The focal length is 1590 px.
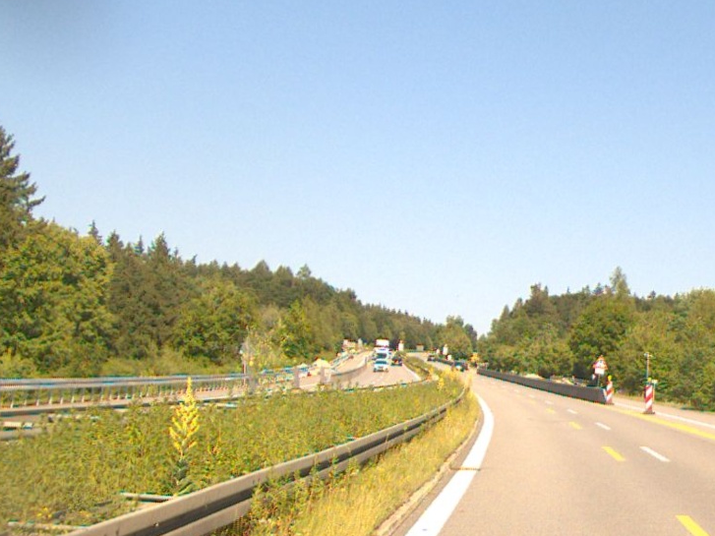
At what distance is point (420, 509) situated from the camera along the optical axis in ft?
58.3

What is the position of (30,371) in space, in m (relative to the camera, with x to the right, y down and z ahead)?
(-11.26, 3.50, 57.72)

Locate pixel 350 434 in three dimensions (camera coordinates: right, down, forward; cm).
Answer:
(-8, 181, 1823)

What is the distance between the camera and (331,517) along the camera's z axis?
13.1 metres

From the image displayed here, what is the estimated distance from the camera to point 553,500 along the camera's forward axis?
19301 millimetres

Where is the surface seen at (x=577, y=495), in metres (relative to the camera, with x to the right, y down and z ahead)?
(2.79, 2.76, 20.02)

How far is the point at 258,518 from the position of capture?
11859 mm

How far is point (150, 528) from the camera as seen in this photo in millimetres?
9288

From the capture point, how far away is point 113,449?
1087 centimetres

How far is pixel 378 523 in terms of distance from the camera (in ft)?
48.3

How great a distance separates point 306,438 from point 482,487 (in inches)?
253

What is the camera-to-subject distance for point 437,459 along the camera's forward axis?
24.2 meters

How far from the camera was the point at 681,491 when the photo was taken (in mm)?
20340
